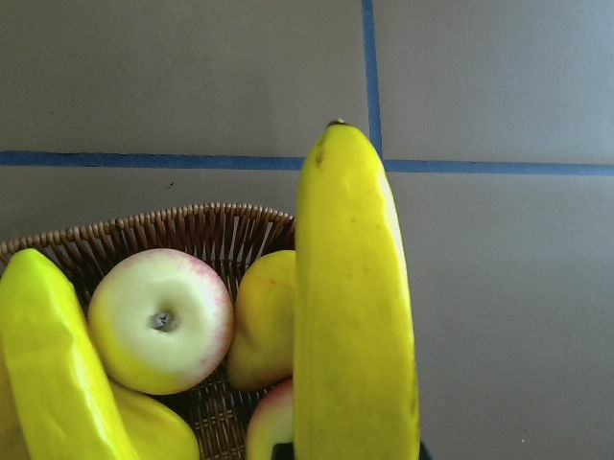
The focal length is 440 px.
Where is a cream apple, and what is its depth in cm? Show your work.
Position in the image: (160, 309)
Edge pixels: (133, 254), (192, 386)
Size in pixels = √((192 - 133)² + (386 - 254)²) = 145 px
True size ≈ 7.8 cm
Depth = focal length · true size / size in pixels = 440 · 7.8 / 145 = 23.7 cm
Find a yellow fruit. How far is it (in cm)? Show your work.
Position in the image: (355, 363)
Edge pixels: (297, 292), (408, 290)
Size in pixels = √((408 - 297)² + (292 - 290)²) = 111 px
True size ≈ 3.2 cm
Depth = focal length · true size / size in pixels = 440 · 3.2 / 111 = 12.7 cm
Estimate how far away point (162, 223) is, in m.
0.271
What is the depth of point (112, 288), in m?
0.232
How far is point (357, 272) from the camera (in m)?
0.123
